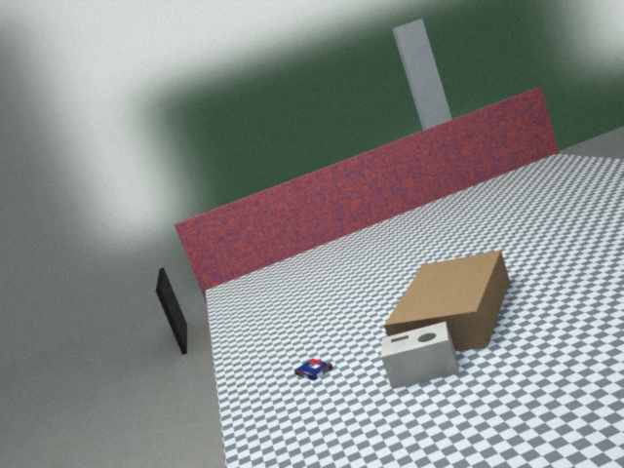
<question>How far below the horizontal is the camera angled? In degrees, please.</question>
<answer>12 deg</answer>
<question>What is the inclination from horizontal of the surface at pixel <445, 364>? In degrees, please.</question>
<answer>90 deg</answer>
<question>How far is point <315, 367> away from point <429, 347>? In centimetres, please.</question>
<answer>23.1 centimetres</answer>
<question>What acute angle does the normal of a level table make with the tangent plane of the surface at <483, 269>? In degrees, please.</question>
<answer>90 deg</answer>
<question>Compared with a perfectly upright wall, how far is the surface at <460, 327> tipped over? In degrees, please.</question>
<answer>0 deg</answer>
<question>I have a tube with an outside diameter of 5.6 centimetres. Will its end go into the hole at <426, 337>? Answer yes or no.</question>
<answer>No</answer>
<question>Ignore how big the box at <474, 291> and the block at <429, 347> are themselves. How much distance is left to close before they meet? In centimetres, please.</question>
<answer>0.4 centimetres</answer>
